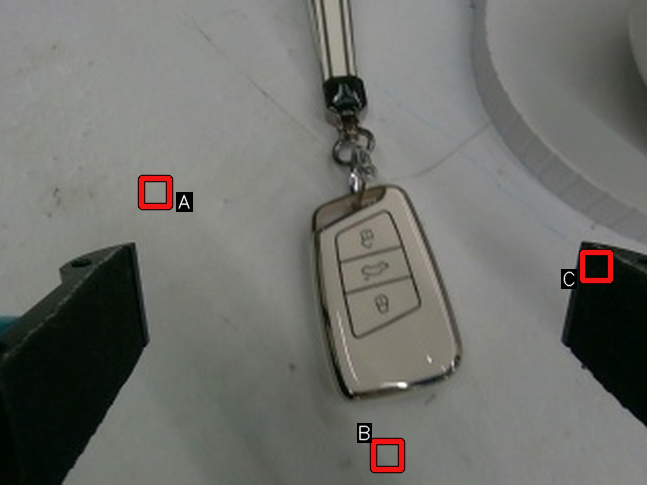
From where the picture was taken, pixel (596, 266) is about 87 mm away.
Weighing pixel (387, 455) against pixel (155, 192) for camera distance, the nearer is pixel (387, 455).
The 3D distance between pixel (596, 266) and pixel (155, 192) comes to 141 mm.
